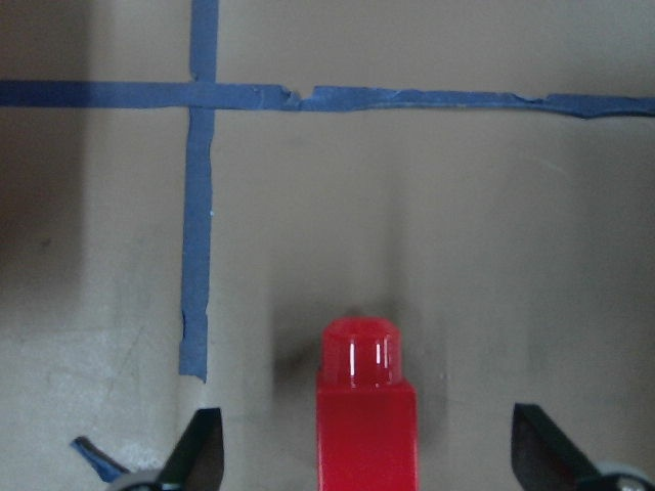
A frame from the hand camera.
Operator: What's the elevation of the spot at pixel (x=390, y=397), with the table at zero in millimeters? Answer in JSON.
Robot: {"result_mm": 31}
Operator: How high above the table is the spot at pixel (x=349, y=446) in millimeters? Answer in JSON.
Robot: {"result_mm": 32}
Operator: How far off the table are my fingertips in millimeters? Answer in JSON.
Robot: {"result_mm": 18}
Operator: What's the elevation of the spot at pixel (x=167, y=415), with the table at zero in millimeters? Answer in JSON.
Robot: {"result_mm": 0}
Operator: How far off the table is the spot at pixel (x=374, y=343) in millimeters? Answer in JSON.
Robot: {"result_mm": 25}
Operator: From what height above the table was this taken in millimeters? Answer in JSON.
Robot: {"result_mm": 179}
